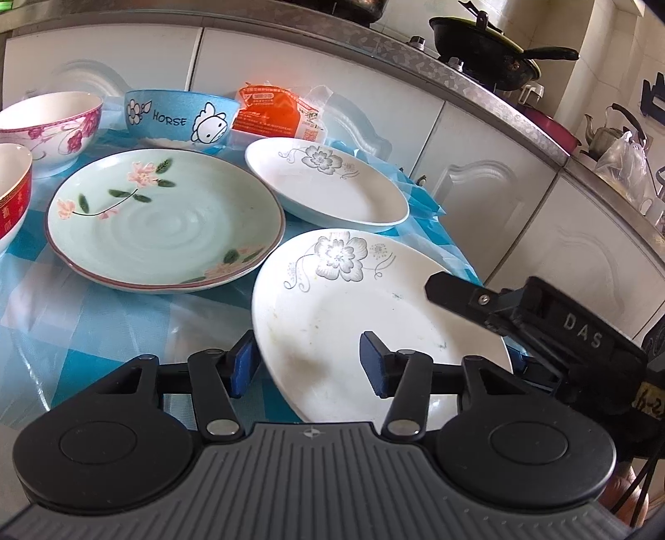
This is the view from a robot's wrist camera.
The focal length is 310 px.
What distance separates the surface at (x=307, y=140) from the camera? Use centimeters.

The depth is 37.4 centimeters.

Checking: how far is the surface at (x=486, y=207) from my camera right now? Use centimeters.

Close to 61.4 centimeters.

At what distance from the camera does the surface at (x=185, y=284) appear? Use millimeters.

Looks like 146 millimeters.

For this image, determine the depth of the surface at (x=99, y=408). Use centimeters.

I'd say 5.6 centimeters.

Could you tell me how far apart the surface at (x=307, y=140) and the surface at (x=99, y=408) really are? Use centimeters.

Just about 37.3 centimeters.

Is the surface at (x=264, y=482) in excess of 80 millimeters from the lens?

no

